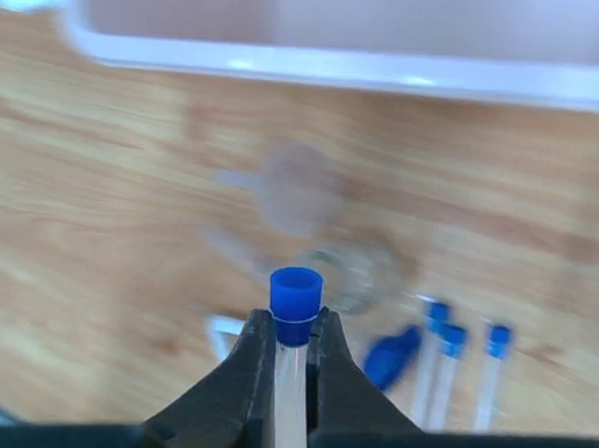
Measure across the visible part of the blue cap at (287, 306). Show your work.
True size ≈ 1.1 cm
Edges: (270, 306), (319, 306)
Size in pixels = 319 - 270 = 49 px
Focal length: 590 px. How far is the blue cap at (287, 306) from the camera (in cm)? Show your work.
Depth = focal length * true size / size in pixels = 590 * 1.1 / 49 = 13.2 cm
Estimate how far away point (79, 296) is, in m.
0.470
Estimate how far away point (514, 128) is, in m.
0.342
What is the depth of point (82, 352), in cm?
47.0
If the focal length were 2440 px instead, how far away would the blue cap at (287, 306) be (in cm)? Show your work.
Depth = focal length * true size / size in pixels = 2440 * 1.1 / 49 = 54.8 cm
